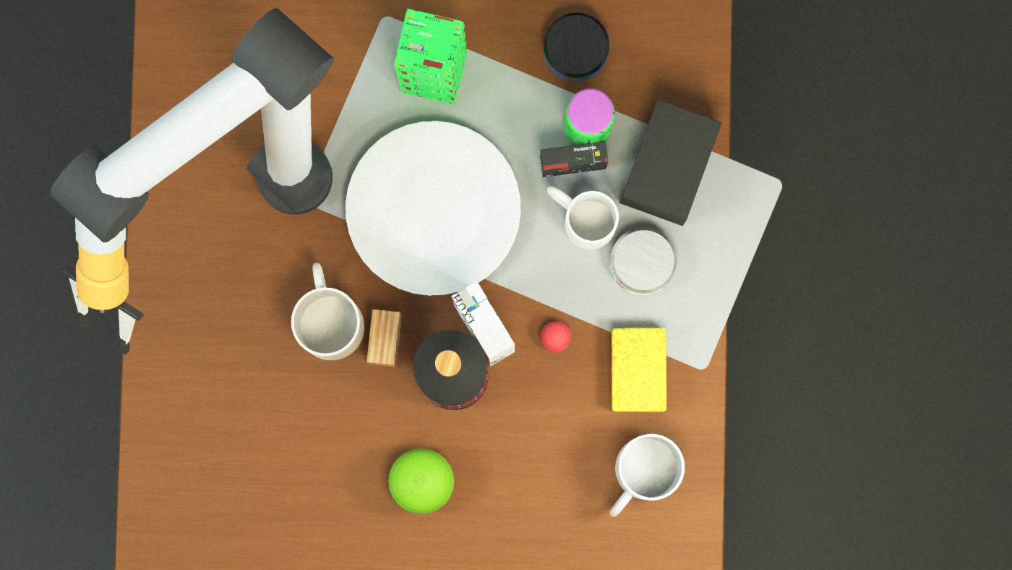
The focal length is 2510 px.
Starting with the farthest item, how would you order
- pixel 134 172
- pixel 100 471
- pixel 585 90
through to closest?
pixel 100 471 → pixel 585 90 → pixel 134 172

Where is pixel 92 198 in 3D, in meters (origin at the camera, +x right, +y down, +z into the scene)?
(-0.449, -0.094, 2.730)

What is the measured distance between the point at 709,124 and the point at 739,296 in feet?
3.23

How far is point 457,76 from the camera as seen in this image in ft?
10.40

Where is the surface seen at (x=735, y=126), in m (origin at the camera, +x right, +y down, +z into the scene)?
(0.380, -0.261, 4.155)

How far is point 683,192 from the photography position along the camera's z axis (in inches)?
124.90

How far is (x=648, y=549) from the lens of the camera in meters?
3.21

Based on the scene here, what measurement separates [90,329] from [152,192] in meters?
0.93

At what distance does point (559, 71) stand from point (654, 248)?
10.20 inches

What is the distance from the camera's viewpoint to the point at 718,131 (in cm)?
318.0

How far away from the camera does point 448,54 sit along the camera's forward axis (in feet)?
9.99

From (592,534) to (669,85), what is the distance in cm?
59.0

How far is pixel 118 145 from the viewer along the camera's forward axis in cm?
415.5

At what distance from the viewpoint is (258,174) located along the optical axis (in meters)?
3.15

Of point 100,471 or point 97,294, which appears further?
point 100,471

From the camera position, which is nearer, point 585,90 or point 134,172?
point 134,172

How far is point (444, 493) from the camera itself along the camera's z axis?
3.16 m
